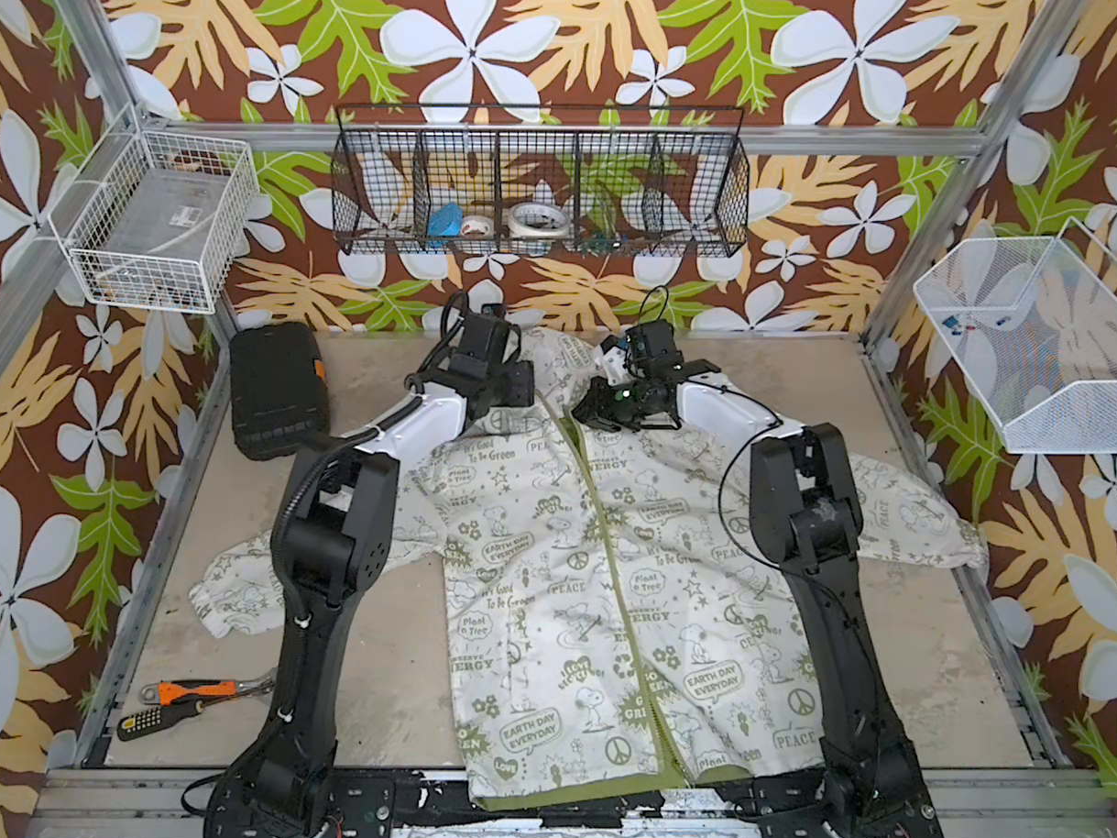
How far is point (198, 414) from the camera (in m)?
1.165
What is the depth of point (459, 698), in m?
0.825
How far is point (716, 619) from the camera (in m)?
0.896
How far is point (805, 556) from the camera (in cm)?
66.4
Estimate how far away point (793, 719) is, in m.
0.818
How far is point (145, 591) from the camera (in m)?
0.975
